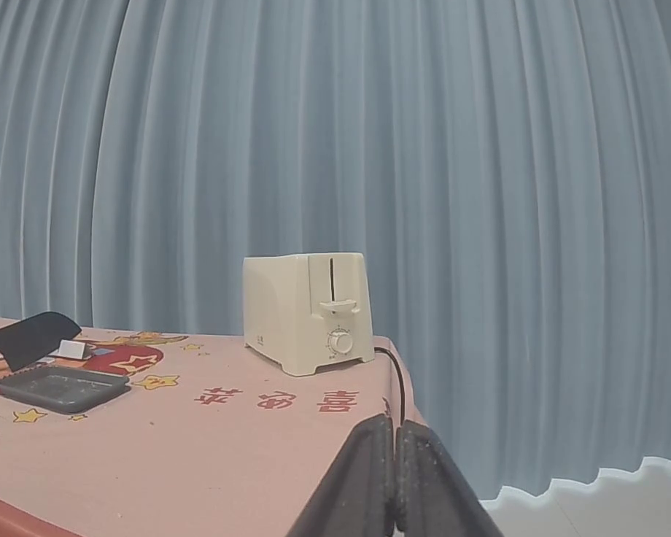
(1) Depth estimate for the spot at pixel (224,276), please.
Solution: About 1.298 m.
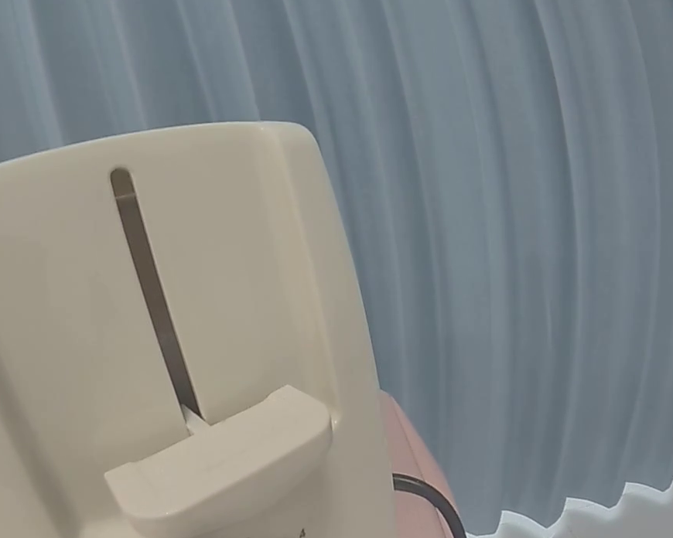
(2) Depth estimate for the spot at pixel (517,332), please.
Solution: About 0.871 m.
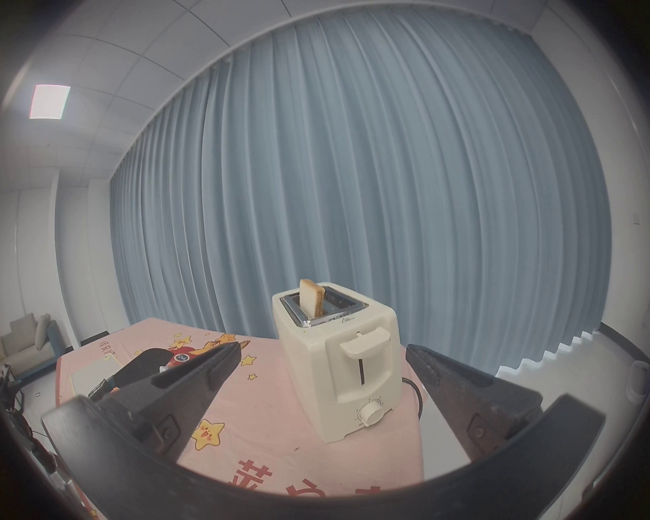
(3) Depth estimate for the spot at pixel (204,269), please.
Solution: About 1.099 m.
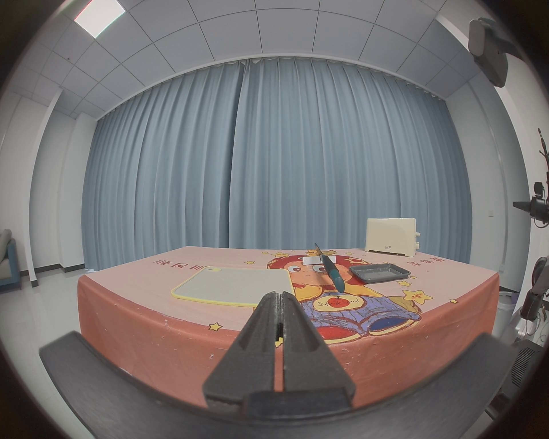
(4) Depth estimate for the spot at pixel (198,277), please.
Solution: About 0.346 m.
